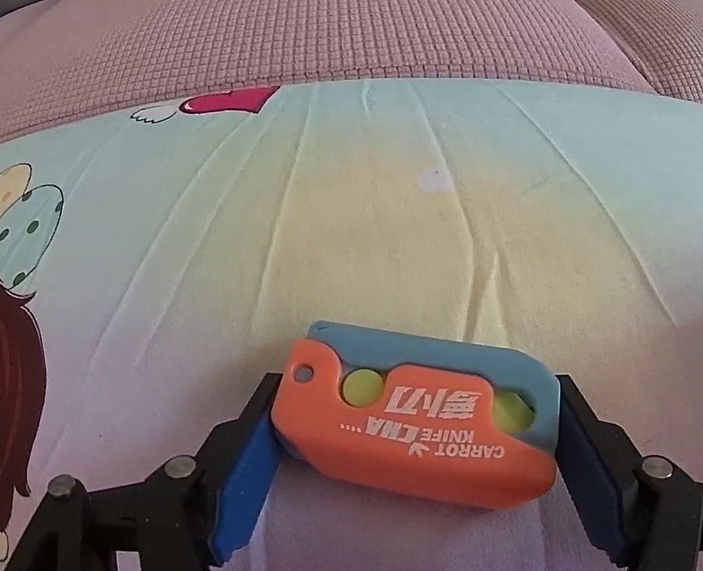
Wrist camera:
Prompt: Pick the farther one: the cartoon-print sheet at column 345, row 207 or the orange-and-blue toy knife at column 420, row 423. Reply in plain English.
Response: It's the cartoon-print sheet.

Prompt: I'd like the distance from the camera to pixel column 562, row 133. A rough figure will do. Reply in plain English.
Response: Around 17 centimeters.

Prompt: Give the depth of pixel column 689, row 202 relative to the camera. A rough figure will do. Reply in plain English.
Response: That's 14 centimeters.

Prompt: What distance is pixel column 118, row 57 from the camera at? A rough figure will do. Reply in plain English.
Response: 26 centimeters from the camera.

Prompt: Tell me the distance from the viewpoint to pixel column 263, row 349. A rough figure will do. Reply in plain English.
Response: Roughly 13 centimeters.

